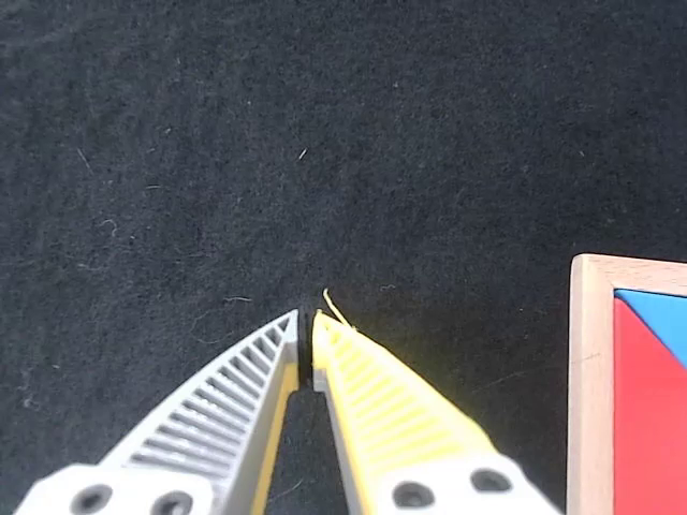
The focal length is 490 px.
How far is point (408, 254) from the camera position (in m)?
0.159

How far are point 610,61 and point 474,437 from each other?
0.504 ft

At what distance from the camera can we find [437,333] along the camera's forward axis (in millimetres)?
153

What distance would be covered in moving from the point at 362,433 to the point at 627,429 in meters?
0.095

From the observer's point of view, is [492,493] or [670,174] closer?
[492,493]

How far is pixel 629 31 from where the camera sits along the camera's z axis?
17.7 centimetres

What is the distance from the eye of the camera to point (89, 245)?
0.162m

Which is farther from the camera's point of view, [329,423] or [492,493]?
[329,423]

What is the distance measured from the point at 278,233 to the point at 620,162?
0.118m

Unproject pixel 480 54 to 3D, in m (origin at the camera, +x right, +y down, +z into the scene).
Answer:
(0.053, -0.070, 0.174)

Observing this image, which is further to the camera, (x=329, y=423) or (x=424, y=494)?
(x=329, y=423)

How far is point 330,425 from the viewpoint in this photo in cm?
14.7

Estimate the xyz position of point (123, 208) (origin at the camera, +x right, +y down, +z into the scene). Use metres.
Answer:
(-0.070, -0.014, 0.164)

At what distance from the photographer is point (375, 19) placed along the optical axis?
0.178m

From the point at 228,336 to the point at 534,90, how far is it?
13.3cm

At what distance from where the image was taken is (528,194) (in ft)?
0.534

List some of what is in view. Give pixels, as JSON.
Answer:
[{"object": "small yellowish thread", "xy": [335, 311]}]

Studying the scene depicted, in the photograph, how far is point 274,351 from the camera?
0.372 feet
